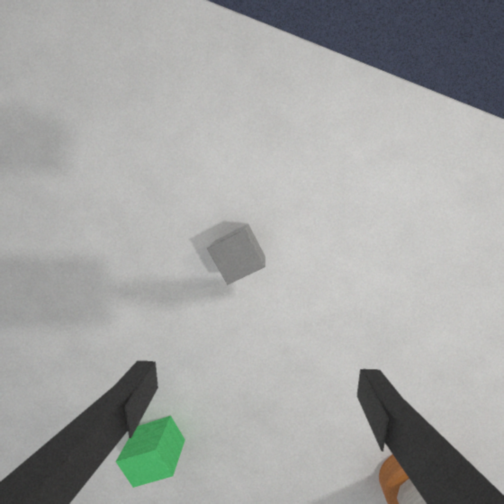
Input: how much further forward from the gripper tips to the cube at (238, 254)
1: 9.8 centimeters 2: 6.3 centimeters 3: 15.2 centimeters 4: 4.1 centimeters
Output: 1
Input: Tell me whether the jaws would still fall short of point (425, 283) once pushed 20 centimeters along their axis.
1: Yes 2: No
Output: 2
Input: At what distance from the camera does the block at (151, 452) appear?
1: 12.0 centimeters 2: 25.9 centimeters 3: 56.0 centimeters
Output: 2
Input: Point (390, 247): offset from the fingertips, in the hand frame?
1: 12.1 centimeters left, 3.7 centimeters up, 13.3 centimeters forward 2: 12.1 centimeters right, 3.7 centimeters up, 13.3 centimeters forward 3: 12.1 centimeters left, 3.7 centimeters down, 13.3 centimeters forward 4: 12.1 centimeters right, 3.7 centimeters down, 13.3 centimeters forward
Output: 2
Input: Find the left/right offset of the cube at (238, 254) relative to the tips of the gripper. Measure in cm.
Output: 1.8 centimeters left.
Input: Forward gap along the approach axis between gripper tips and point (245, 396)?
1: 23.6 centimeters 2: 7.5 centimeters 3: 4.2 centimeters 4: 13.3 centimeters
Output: 4
